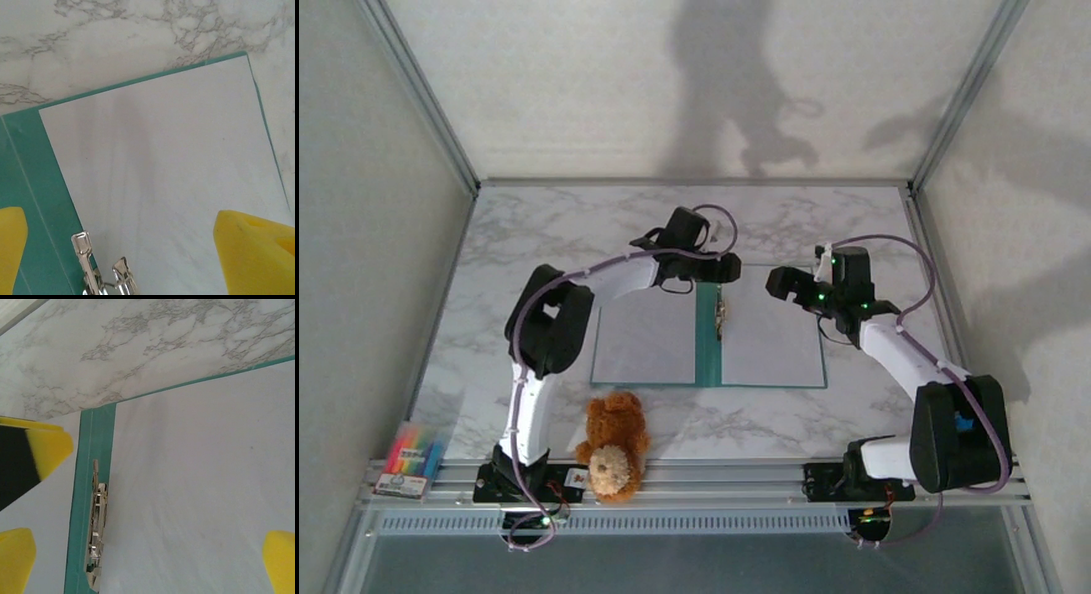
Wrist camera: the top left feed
Input: How far left or right of the fingertips is the clip at (85, 258)?
Output: left: 1.9 cm
Input: How far do the arm's fingertips sit from the files at (168, 166)?
Output: 9.6 cm
Input: Along the approach direction, how far is the clip at (85, 258) past the fingertips?
Output: 1.6 cm
Input: Does the robot need to move its hand up or down, as its camera sees things, to point at the clip at (85, 258)?
Output: down
